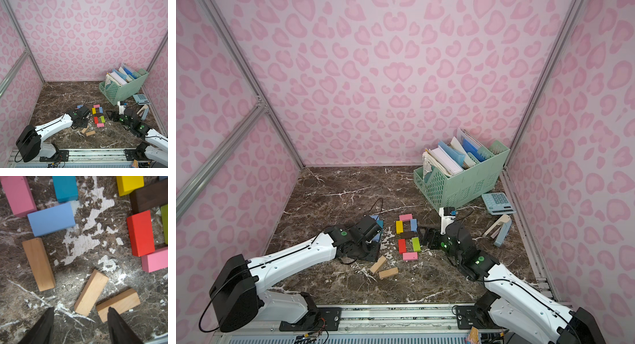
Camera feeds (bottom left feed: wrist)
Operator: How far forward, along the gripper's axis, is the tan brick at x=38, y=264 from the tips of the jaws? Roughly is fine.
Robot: 6 centimetres or so.
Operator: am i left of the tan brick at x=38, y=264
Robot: No.
